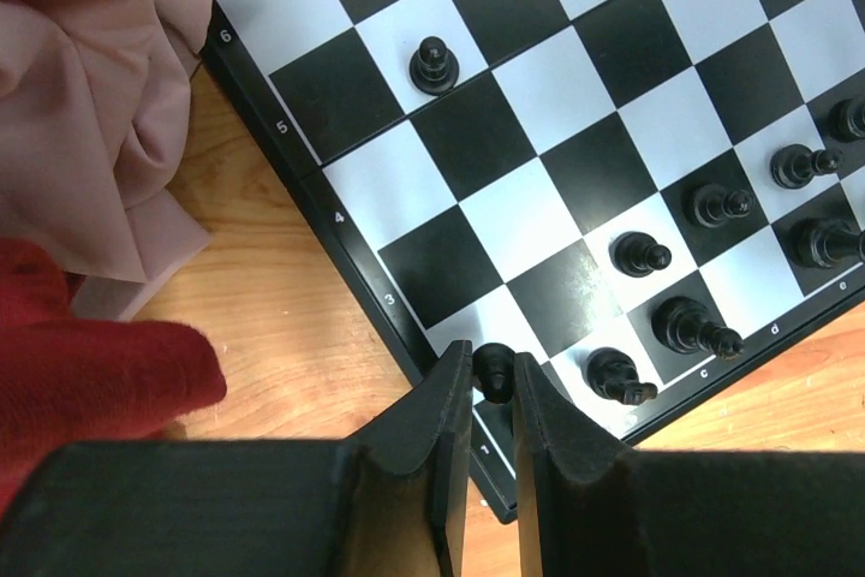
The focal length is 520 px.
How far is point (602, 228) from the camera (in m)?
0.181
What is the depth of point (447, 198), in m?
0.174
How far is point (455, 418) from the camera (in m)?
0.092
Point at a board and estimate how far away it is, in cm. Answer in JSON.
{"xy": [470, 191], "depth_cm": 17.5}
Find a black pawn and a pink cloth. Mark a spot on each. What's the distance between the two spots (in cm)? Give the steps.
Black pawn: at (799, 165), depth ≈ 17.7 cm
Pink cloth: at (84, 60), depth ≈ 12.2 cm
Difference across the image ≈ 20.3 cm
Depth difference = 17.7 - 12.2 = 5.5 cm
Distance = sqrt(difference across the image^2 + depth difference^2) = sqrt(20.3^2 + 5.5^2) = 21.0 cm
